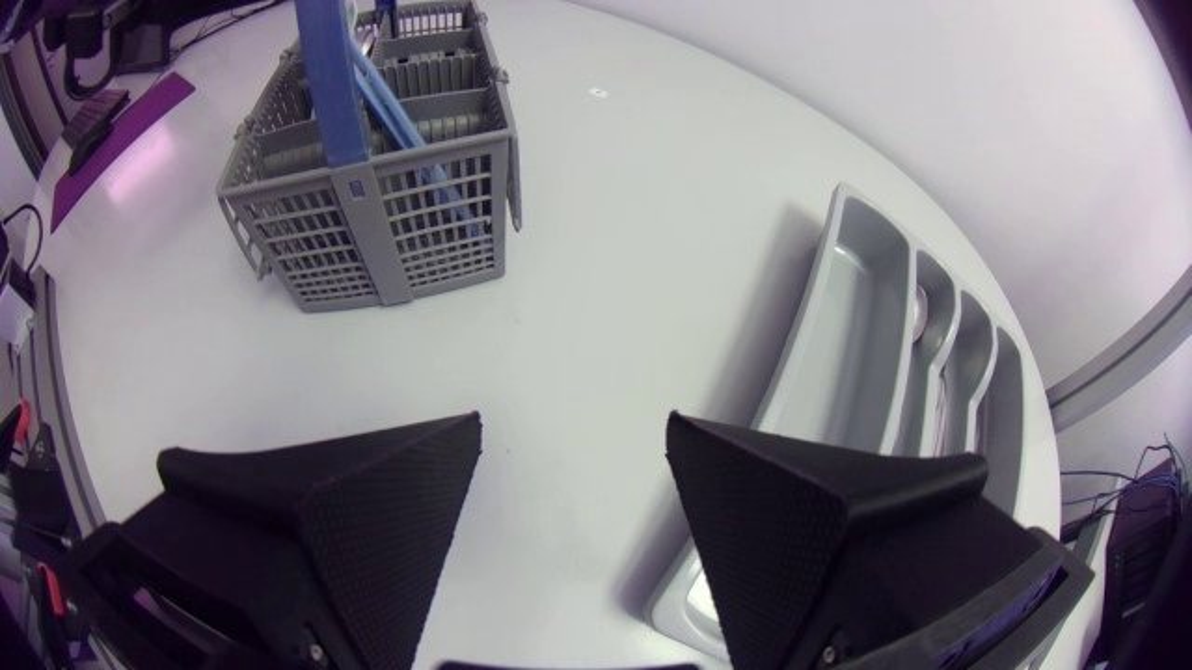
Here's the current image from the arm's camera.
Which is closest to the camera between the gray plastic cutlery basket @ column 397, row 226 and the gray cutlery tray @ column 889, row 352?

the gray plastic cutlery basket

